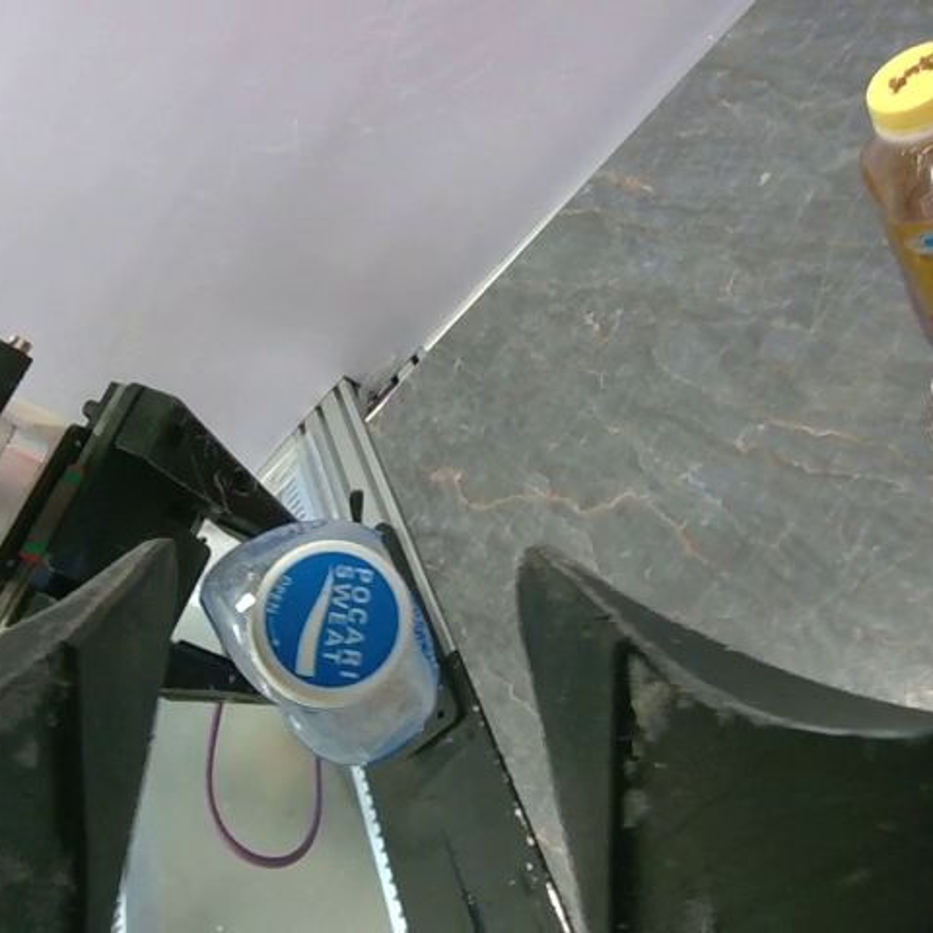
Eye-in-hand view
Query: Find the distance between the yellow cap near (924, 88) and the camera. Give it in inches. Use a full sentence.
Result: The yellow cap near (924, 88) appears at a camera distance of 10.5 inches.
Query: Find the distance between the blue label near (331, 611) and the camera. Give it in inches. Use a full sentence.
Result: The blue label near (331, 611) appears at a camera distance of 5.4 inches.
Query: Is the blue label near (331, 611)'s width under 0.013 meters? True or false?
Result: False.
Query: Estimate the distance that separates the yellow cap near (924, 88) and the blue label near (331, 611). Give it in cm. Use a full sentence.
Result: From the yellow cap near (924, 88) to the blue label near (331, 611) it is 29.1 centimeters.
